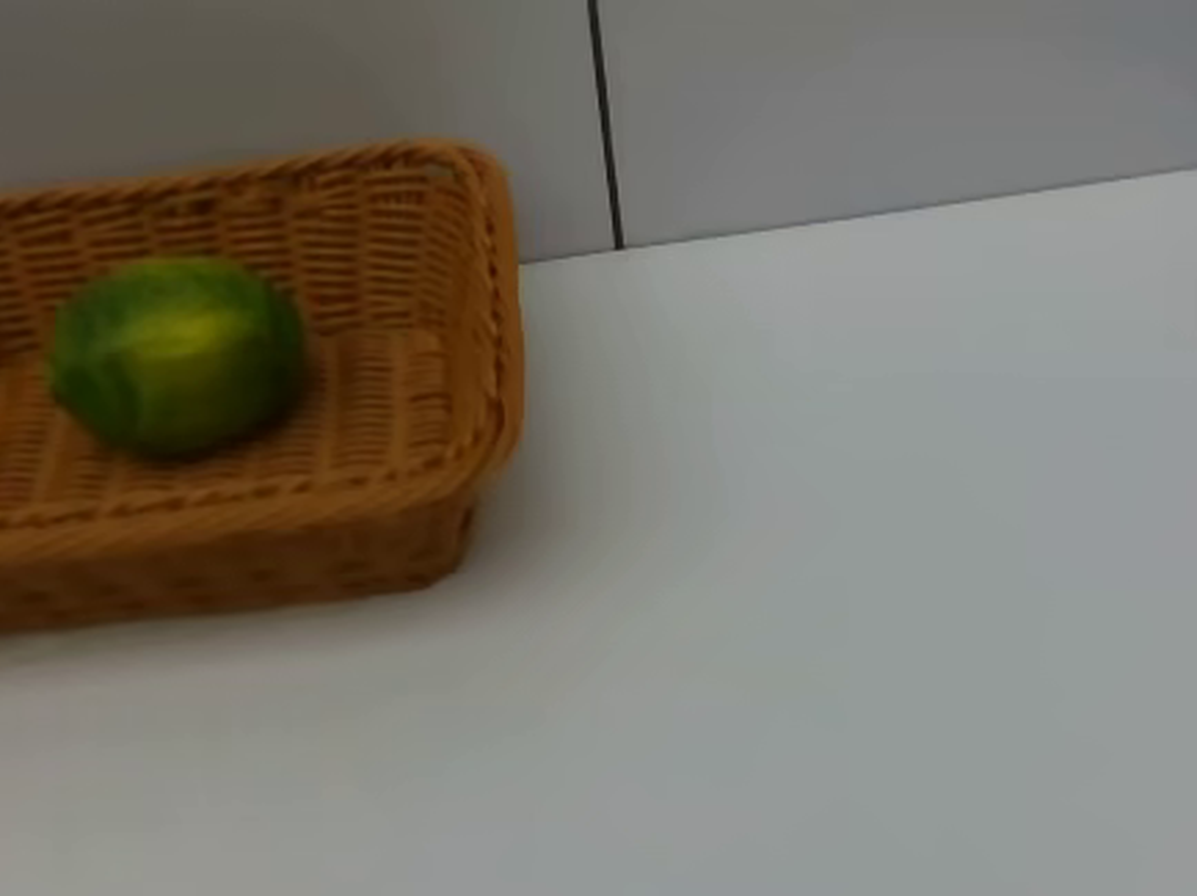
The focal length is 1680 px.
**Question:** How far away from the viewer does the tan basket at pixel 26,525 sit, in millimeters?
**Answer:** 494

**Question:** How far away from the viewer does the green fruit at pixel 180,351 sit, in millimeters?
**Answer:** 546

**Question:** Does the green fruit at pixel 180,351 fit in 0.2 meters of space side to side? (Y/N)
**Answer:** Y.

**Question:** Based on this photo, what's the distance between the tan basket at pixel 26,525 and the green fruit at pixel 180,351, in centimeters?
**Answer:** 8.5

